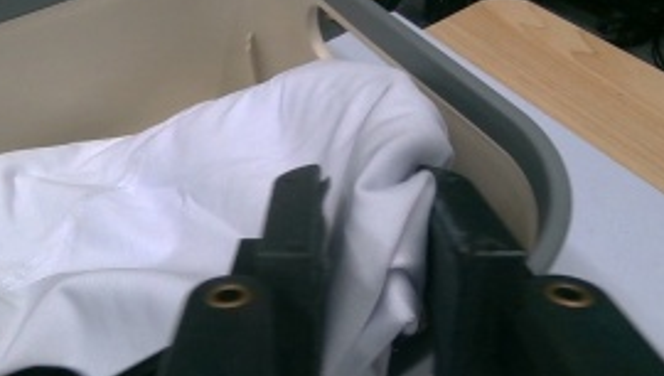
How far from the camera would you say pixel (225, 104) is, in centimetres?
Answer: 18.6
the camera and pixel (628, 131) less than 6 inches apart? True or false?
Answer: False
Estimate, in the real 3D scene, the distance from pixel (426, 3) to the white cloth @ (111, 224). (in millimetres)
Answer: 1325
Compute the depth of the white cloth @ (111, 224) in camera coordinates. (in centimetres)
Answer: 17.5
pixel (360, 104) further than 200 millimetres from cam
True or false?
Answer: False
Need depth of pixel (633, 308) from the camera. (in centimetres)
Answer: 19.6
